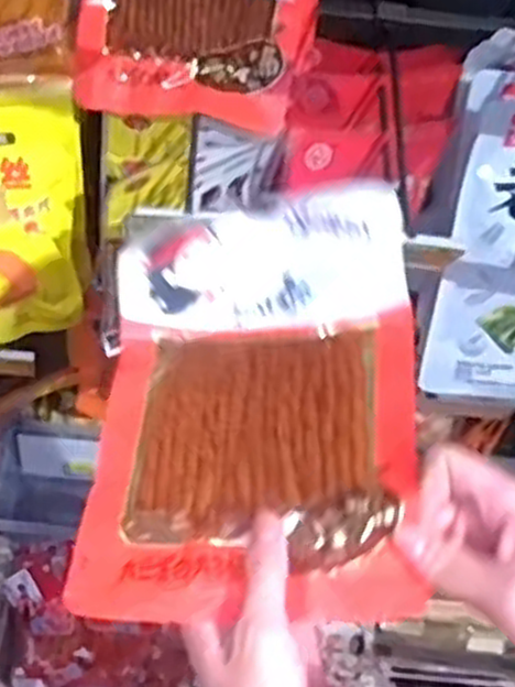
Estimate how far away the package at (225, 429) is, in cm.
48.6
